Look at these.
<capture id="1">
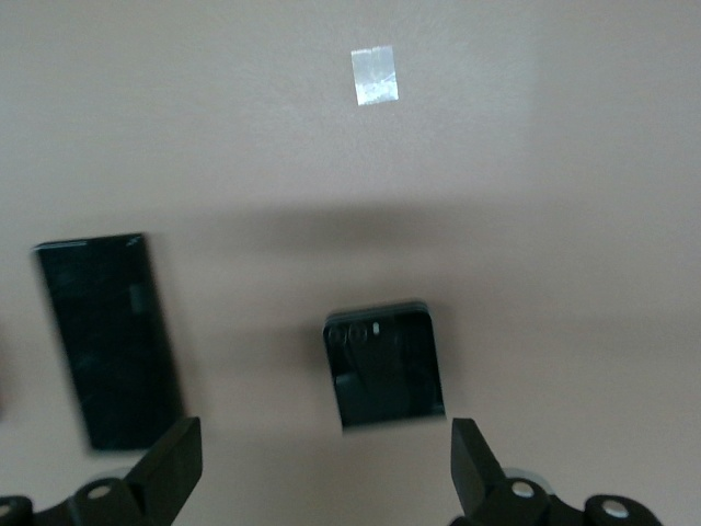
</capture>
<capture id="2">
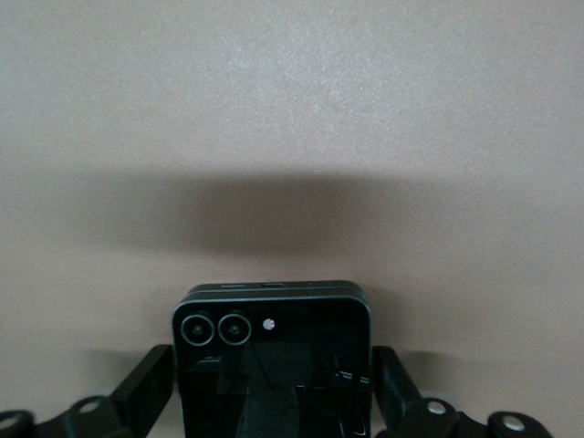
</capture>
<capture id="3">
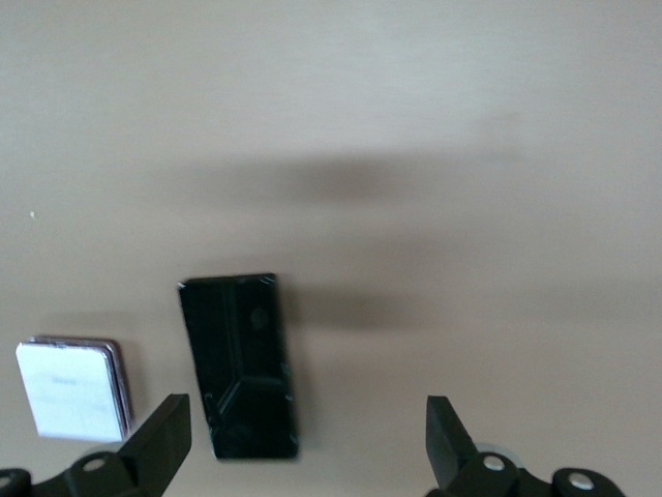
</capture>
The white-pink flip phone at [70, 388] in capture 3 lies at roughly 12.7 inches from the camera.
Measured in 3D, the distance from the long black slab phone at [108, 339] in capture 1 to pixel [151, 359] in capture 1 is 1.3 inches.
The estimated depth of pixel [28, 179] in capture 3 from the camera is 10.8 inches.
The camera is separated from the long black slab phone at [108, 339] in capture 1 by 11.3 inches.
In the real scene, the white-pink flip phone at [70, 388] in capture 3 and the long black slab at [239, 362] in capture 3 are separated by 5.8 inches, point to point.
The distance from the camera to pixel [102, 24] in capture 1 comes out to 9.3 inches.
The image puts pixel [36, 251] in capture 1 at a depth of 10.8 inches.
